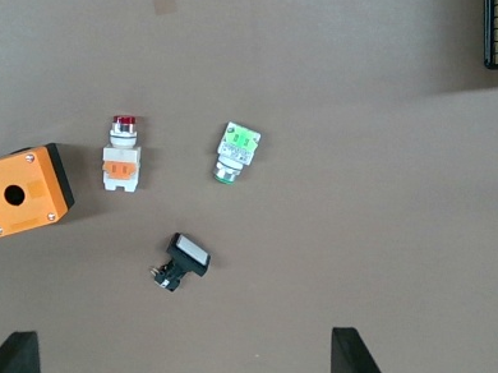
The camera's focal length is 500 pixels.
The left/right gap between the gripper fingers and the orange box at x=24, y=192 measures 0.188 meters to the left.
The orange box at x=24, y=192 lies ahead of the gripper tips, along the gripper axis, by 0.338 meters.
